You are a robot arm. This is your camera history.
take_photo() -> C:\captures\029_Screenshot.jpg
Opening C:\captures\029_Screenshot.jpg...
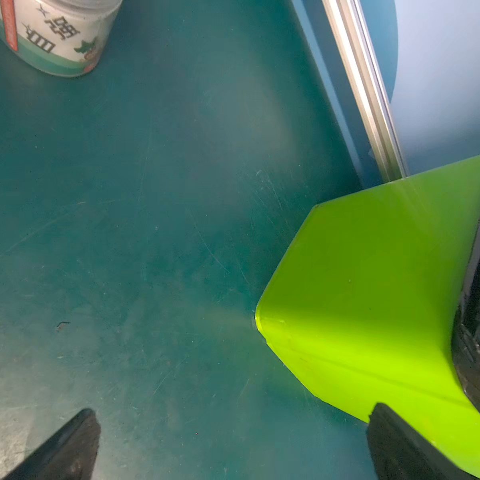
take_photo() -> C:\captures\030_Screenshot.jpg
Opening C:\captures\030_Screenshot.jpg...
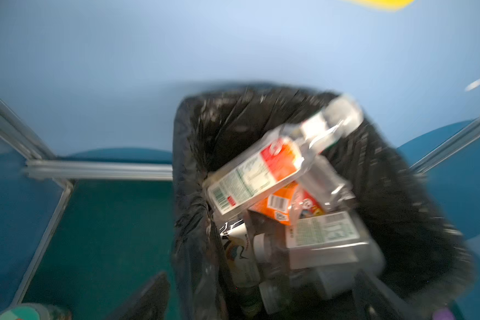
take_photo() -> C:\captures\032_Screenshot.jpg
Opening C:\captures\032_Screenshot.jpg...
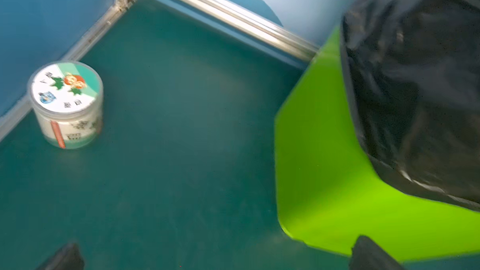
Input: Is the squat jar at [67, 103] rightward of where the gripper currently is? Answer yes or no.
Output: no
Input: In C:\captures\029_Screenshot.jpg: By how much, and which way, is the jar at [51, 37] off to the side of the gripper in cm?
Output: left: 11.9 cm
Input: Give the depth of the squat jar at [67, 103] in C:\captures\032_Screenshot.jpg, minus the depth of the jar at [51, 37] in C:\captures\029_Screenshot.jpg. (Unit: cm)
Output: 13.4 cm
